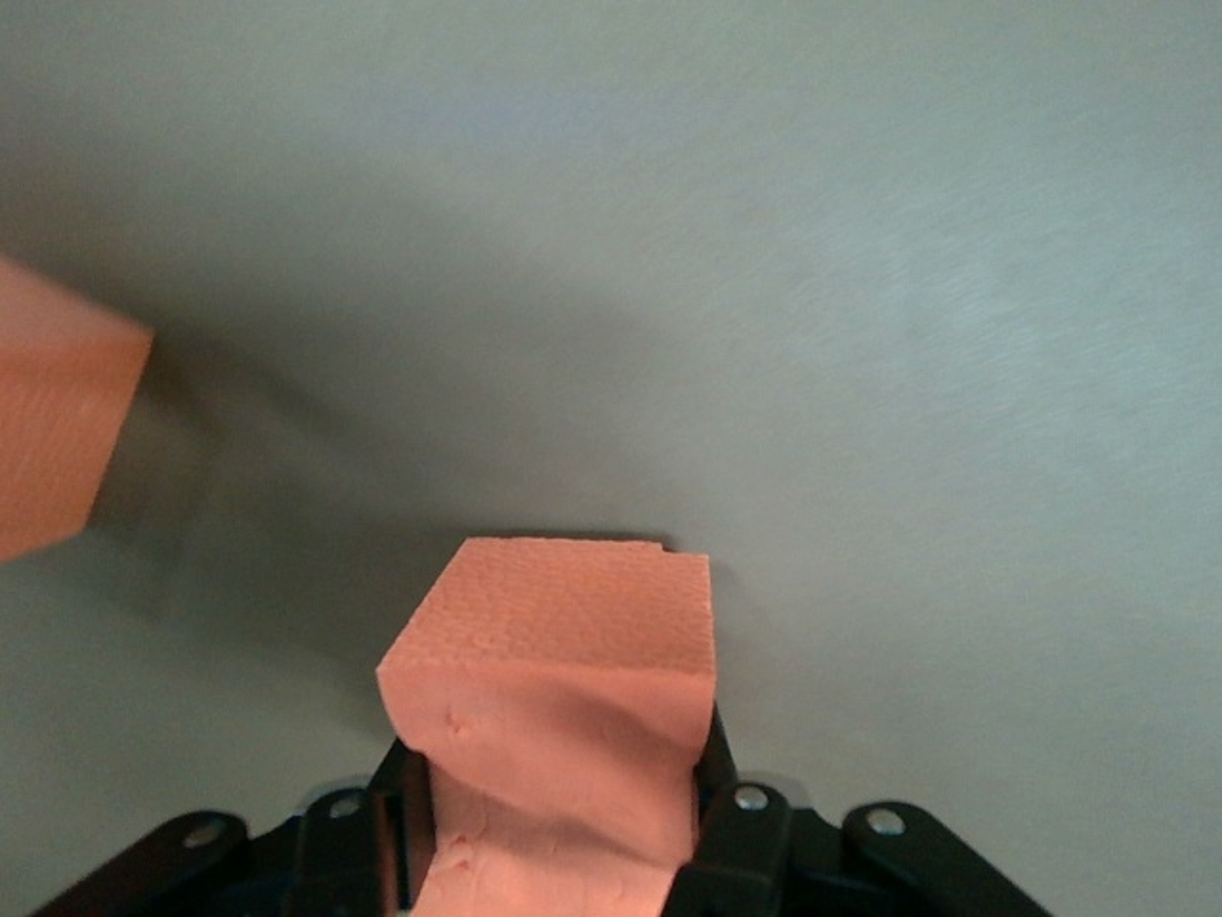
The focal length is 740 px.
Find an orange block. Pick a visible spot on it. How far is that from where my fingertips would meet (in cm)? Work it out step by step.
Where the fingertips would meet: pixel (566, 730), depth: about 16.4 cm
Orange block: pixel (548, 677), depth: about 12.3 cm
Ahead = object depth - fingertip depth = 12.3 - 16.4 = -4.1 cm
Right of the fingertips: about 0.0 cm
Down from the fingertips: about -2.4 cm
Total distance = sqrt(ahead^2 + right^2 + down^2) = sqrt((-4.1)^2 + 0.0^2 + (-2.4)^2) = 4.8 cm
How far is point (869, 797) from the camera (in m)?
0.194
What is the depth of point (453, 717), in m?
0.126
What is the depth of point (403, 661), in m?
0.125
